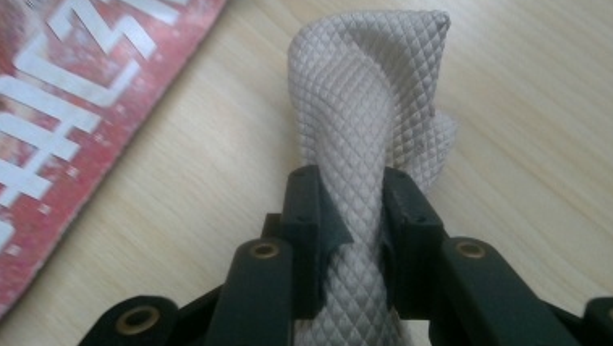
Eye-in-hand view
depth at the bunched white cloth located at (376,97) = 96 millimetres
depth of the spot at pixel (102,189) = 128 millimetres
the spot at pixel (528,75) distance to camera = 179 millimetres
